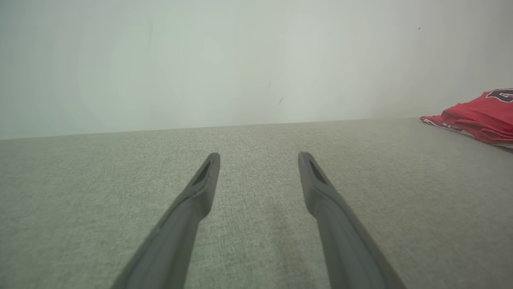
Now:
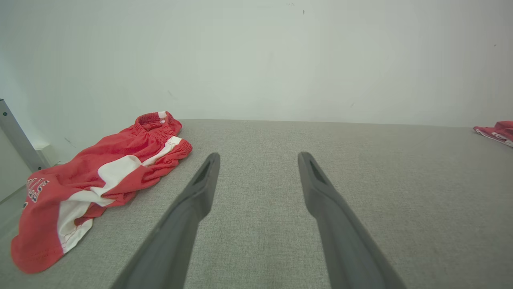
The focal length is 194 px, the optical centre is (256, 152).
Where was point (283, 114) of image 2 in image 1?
[193, 111]
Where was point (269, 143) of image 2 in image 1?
[119, 177]
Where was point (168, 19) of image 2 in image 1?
out of view
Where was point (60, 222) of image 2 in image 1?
out of view
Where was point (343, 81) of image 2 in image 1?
[269, 59]
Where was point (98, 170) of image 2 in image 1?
out of view
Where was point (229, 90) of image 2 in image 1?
[90, 76]
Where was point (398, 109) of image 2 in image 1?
[336, 95]
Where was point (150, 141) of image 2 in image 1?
out of view
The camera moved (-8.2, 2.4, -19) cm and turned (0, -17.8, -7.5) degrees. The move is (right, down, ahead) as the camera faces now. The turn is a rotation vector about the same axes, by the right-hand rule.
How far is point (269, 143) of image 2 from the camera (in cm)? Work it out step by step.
In image 1: (119, 177)
Lens distortion: small
Corrected for the turn = (119, 177) rotated by (0, 17.8, 7.5) degrees = (193, 161)
Disparity in x = 193 − 269 = -76 px
Pixels from centre = 193 − 256 = -63 px
Depth = (focal length × move right − pixels from centre × move ahead) / disparity = (194 × (-8.2) − (-63) × (-19)) / (-76) = (-1590.8 − 1197) / (-76) = -2787.8 / (-76) = 36.7 cm
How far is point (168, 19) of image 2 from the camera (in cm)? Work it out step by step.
In image 1: out of view, so can't triangulate
Estimated depth ≈ 52.7 cm
